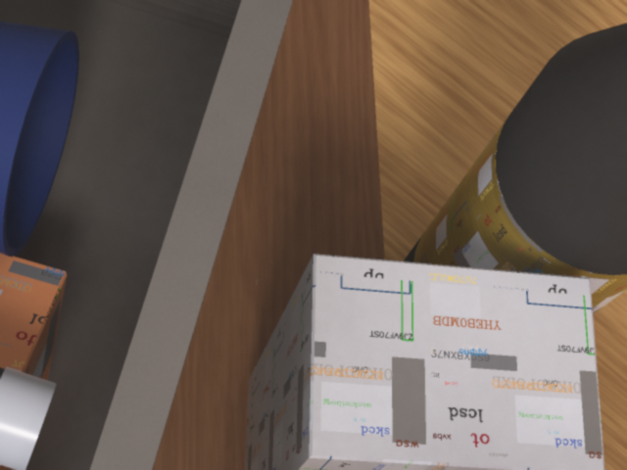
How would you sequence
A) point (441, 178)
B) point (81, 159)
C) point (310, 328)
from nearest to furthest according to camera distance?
point (310, 328) < point (81, 159) < point (441, 178)

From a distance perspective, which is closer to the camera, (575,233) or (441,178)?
(575,233)

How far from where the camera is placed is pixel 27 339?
410mm

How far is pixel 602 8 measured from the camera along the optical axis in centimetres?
62.5

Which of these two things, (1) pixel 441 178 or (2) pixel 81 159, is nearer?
(2) pixel 81 159

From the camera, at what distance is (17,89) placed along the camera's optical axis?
0.40 m

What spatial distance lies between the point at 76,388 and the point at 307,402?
0.17 metres

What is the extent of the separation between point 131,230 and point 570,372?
23.4cm

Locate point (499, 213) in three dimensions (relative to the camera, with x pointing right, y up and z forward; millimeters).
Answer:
(65, 7, 401)

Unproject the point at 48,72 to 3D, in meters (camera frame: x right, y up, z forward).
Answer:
(-0.108, 0.066, 0.463)

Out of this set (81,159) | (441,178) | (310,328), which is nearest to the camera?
(310,328)

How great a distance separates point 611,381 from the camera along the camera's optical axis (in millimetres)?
542

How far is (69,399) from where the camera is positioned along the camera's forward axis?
1.602 feet

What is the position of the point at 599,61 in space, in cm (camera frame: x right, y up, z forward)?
(8.7, 5.3, 34.8)

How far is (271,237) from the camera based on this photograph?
53.7 centimetres

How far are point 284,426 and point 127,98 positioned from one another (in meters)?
0.22

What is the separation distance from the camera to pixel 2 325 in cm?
41.2

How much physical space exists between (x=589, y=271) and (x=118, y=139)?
245 millimetres

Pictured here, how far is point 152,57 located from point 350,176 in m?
0.11

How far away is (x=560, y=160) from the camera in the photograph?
0.36m

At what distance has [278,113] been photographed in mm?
563

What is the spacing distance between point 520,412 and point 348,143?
236 millimetres
